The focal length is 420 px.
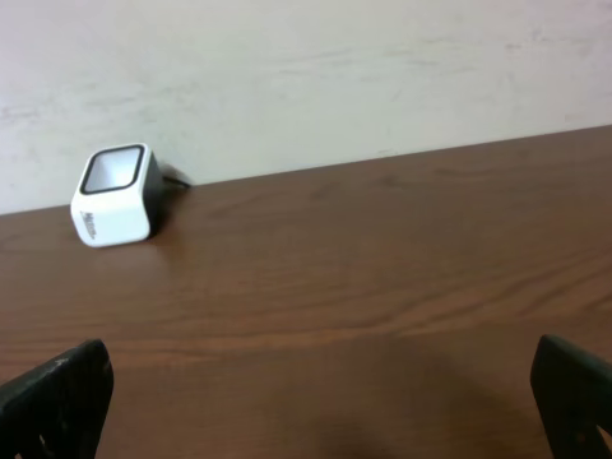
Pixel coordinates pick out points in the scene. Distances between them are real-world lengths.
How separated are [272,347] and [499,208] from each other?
0.282m

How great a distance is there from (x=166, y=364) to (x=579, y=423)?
0.990 ft

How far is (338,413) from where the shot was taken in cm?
26.2

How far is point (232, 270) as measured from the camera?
16.46 inches

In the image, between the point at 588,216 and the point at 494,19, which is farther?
the point at 494,19

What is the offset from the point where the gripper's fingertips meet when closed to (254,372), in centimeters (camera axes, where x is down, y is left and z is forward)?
(7.0, 4.0, 20.8)

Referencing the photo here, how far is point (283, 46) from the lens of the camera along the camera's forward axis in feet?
1.719

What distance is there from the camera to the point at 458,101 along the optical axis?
1.825ft

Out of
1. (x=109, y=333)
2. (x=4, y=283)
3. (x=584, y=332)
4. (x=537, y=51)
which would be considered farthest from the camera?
(x=537, y=51)

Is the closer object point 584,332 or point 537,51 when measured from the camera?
point 584,332

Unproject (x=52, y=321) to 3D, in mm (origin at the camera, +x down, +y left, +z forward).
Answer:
(88, 240, 397)

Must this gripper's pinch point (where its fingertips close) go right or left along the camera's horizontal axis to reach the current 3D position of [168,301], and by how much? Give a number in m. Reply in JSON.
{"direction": "left", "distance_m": 0.132}

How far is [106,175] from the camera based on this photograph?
51.0 centimetres

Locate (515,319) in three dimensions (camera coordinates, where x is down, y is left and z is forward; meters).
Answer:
(0.067, -0.156, 0.302)

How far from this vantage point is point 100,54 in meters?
0.531

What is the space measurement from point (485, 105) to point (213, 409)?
0.507 meters

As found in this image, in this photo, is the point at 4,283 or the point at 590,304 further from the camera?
the point at 4,283

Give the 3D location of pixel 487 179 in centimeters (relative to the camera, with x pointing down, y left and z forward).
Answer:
(-6.1, -21.9, 49.1)

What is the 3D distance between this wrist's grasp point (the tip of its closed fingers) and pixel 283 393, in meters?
0.204

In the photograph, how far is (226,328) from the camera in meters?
0.350

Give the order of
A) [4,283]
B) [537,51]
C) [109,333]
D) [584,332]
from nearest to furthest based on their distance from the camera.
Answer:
[584,332] < [109,333] < [4,283] < [537,51]

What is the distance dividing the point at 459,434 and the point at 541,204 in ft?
0.938

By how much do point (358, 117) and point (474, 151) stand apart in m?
0.167

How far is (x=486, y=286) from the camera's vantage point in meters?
0.338

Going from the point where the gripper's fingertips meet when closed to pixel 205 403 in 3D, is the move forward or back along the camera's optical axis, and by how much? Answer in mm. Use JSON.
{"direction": "forward", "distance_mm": 193}

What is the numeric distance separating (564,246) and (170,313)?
0.361m

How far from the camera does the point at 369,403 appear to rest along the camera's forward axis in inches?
10.43
